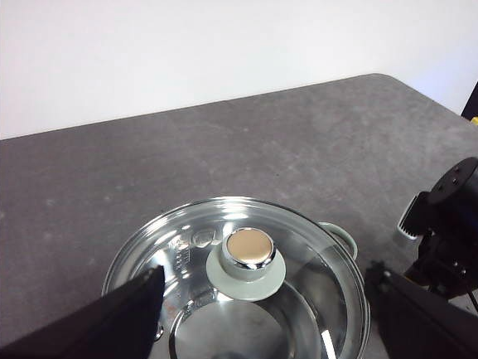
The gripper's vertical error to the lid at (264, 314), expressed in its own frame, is 22 centimeters down.
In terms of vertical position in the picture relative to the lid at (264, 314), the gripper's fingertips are further up.
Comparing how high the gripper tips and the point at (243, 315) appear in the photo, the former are higher.
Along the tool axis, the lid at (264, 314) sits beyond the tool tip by 27 centimeters.
